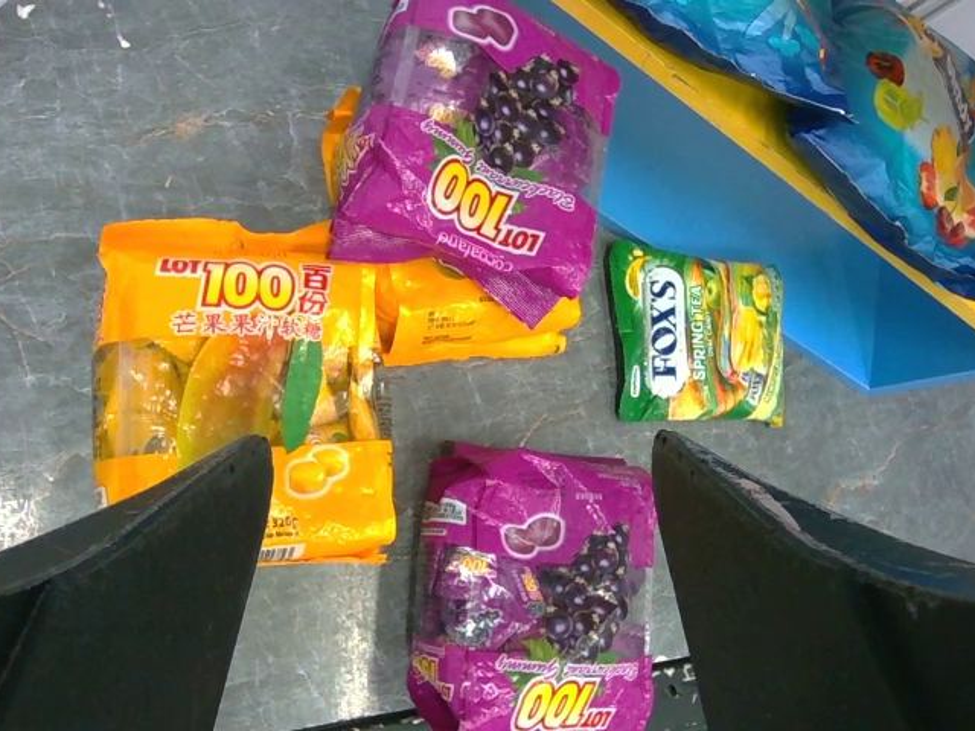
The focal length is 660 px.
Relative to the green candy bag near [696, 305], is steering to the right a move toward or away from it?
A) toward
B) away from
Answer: A
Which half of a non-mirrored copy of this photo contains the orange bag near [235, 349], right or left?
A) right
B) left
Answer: B
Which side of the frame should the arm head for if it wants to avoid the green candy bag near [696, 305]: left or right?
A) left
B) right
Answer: A
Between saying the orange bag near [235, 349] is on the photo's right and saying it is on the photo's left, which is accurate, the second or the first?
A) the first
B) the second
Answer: B
